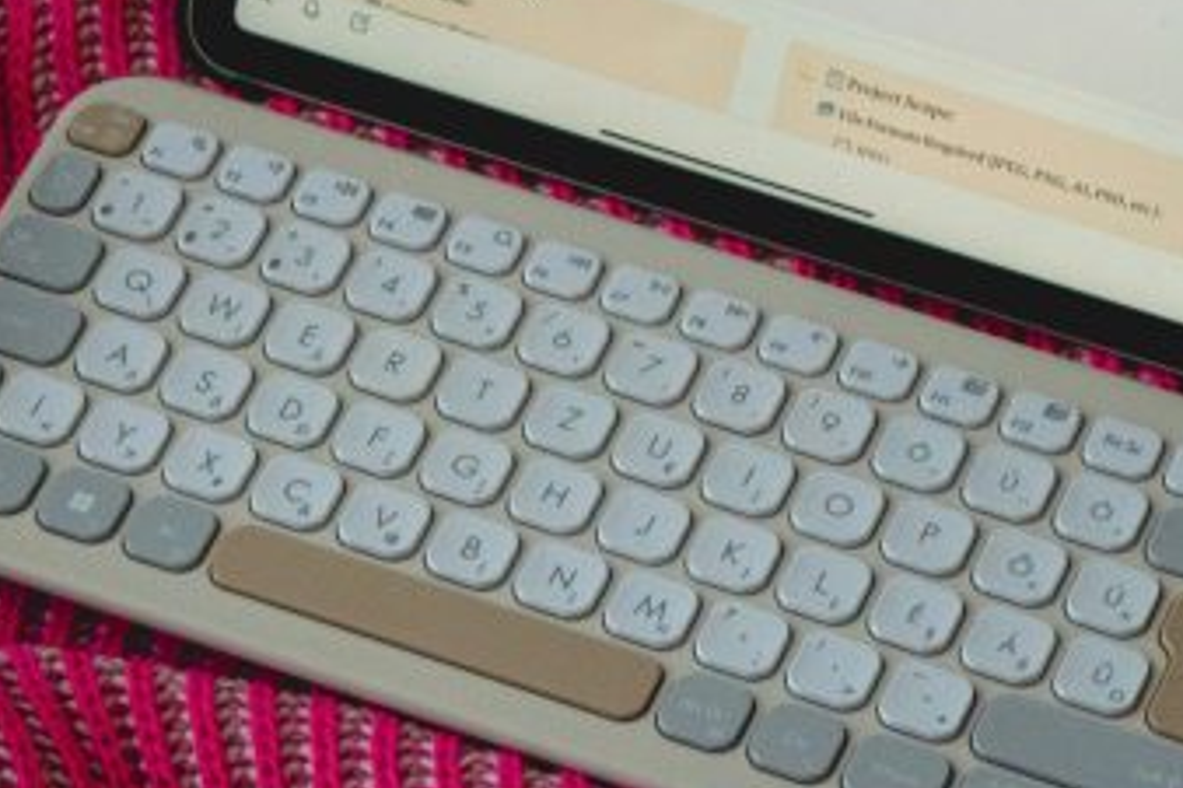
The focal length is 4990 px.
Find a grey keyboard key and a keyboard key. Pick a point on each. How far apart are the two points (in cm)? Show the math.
Grey keyboard key: at (1086, 754), depth ≈ 98.8 cm
Keyboard key: at (439, 621), depth ≈ 101.1 cm
Gap in the image plane ≈ 13.0 cm
Depth gap = 101.1 - 98.8 = 2.3 cm
Straight-line distance = √(gap in the image plane² + depth gap²) = √(13.0² + 2.3²) = 13.2 cm
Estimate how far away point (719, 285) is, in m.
1.07
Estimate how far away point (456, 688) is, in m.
1.00
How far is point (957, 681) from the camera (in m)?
1.00
